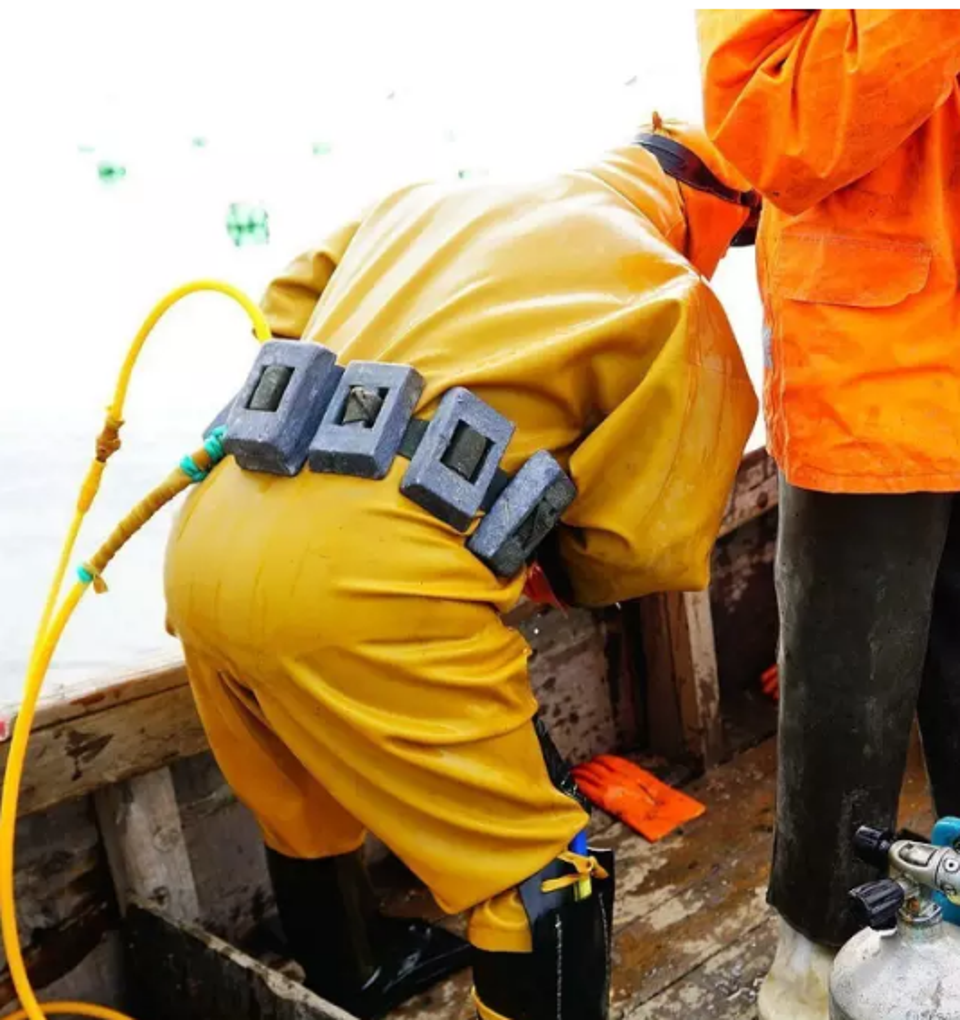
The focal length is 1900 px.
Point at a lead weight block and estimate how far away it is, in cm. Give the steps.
Position in the image: (457, 457)
Edges: (435, 515), (479, 398)
Apparent span = √((479 - 435)² + (515 - 398)²) = 125 px
True span ≈ 14.5 cm
Depth = focal length · true span / apparent span = 1900 · 14.5 / 125 = 220.4 cm
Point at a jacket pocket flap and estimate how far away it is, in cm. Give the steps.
Position in the image: (849, 270)
Edges: (775, 268), (928, 272)
Apparent span = √((928 - 775)² + (272 - 268)²) = 153 px
True span ≈ 18.1 cm
Depth = focal length · true span / apparent span = 1900 · 18.1 / 153 = 224.8 cm
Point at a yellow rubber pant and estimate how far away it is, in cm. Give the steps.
Position in the image: (365, 688)
Edges: (211, 479), (527, 950)
Apparent span = √((527 - 211)² + (950 - 479)²) = 567 px
True span ≈ 67.0 cm
Depth = focal length · true span / apparent span = 1900 · 67.0 / 567 = 224.5 cm
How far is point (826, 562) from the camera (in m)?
2.403
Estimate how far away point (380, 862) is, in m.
3.204
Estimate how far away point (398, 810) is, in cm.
226.0
